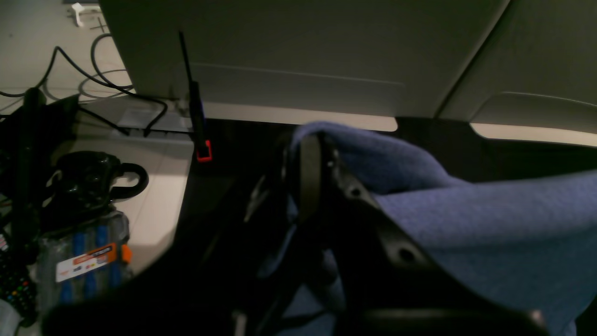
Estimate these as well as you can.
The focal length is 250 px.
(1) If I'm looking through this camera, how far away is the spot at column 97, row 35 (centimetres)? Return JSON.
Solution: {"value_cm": 70.0}
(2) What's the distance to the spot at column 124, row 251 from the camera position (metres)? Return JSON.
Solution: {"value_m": 0.360}
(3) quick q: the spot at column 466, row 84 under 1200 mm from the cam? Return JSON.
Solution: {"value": true}
